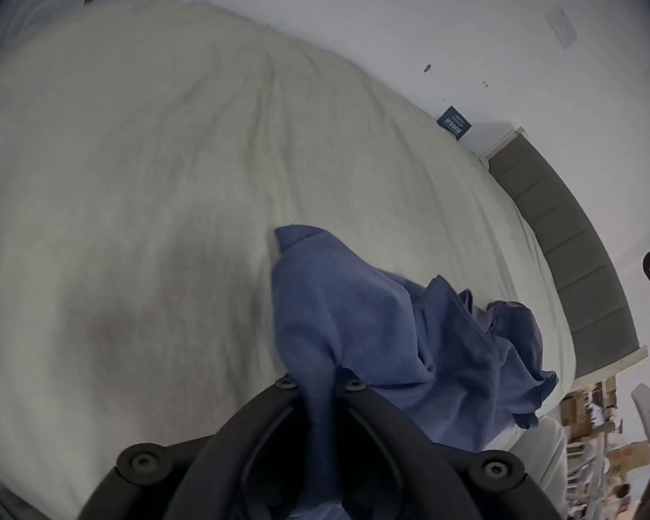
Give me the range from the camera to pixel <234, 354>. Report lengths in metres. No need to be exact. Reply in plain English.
The estimated depth of pixel <234, 354> from the camera is 0.11 m.
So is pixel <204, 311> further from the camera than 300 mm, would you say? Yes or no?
no
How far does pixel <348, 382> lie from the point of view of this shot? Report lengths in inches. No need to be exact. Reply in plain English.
The estimated depth of pixel <348, 382> from the camera is 4 in.
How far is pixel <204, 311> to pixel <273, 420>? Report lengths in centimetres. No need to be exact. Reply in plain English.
The distance separating pixel <204, 311> and pixel <273, 420> is roughly 7 cm.
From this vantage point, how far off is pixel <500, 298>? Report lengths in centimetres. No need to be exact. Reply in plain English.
The camera is separated from pixel <500, 298> by 34 cm.
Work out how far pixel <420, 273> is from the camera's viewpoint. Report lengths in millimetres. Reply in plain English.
The distance from the camera to pixel <420, 273> is 233 mm.
